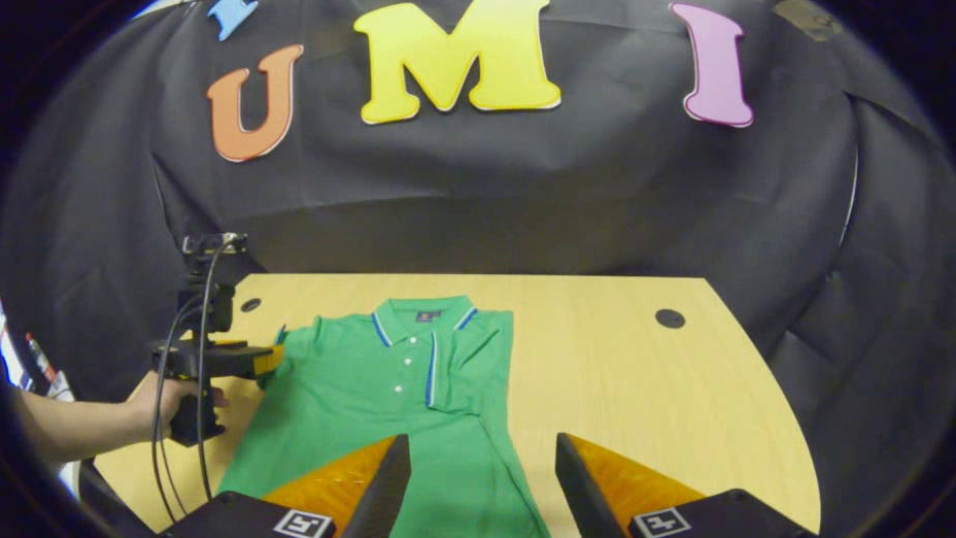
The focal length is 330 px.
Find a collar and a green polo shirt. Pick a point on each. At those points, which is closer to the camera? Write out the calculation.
Collar: at (458, 308), depth ≈ 55.6 cm
Green polo shirt: at (394, 370), depth ≈ 43.5 cm
Comparison: 43.5 < 55.6
Answer: green polo shirt
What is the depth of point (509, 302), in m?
0.574
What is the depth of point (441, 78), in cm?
43.1
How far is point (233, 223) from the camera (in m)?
0.636
